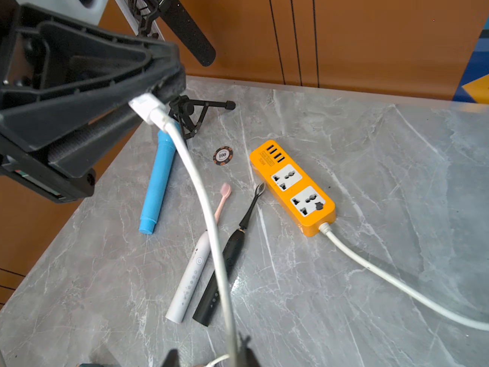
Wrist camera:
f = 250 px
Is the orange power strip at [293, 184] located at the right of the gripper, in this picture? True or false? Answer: true
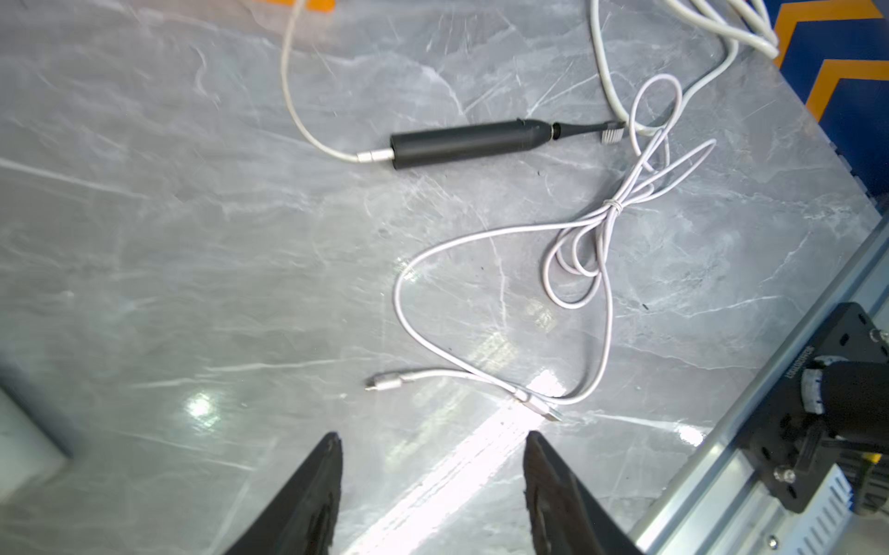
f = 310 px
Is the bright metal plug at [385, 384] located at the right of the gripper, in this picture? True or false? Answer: false
